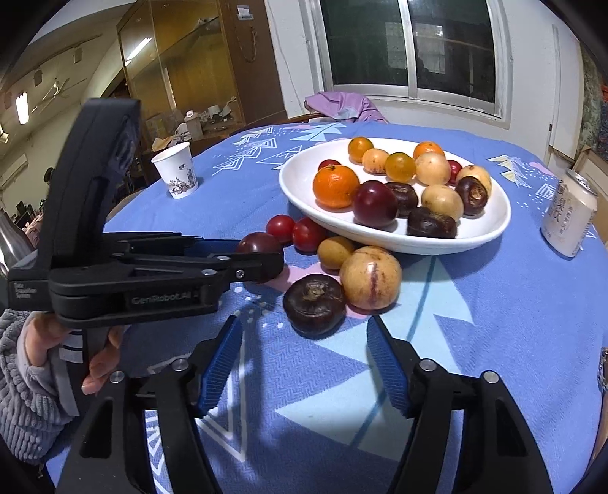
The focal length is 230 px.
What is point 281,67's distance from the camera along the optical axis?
1.101m

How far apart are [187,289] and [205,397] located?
4.6 cm

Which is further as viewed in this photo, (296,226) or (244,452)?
(296,226)

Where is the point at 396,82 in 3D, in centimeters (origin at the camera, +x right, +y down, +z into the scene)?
(54.4, -106.2, 102.9)

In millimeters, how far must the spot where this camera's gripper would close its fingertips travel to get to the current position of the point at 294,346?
28

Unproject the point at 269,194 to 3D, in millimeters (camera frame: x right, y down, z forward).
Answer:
(-48, -86, 300)

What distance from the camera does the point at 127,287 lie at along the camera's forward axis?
70mm

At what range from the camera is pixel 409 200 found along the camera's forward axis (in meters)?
0.195

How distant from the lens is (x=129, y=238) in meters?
0.128

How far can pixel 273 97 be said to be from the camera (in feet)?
3.918

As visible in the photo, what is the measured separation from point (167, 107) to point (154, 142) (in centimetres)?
30.9

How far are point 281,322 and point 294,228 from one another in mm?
83

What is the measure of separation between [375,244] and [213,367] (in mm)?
127

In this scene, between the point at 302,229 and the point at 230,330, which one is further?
the point at 302,229

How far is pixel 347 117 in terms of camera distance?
93.6 cm

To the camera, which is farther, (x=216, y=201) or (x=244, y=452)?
(x=216, y=201)

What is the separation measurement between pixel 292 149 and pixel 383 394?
0.435 m

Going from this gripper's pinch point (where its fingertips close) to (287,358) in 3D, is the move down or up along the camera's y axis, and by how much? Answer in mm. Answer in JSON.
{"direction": "down", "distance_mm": 27}

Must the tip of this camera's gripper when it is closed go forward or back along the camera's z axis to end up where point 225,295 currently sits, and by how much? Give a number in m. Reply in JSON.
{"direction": "forward", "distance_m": 0.057}

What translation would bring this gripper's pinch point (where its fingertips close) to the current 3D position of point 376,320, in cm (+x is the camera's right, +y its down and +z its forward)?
(3.4, -0.6, -2.0)

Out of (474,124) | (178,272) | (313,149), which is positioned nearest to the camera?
(178,272)

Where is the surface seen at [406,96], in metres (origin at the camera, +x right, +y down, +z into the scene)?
(0.599, -0.968, 1.053)

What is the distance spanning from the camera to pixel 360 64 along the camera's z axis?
1.044m

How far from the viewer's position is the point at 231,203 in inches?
11.78

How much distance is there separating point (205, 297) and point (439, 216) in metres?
0.169

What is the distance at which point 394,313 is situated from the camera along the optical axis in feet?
0.501

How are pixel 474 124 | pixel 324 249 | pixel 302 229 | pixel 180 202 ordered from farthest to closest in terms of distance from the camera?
pixel 474 124 > pixel 180 202 > pixel 302 229 > pixel 324 249
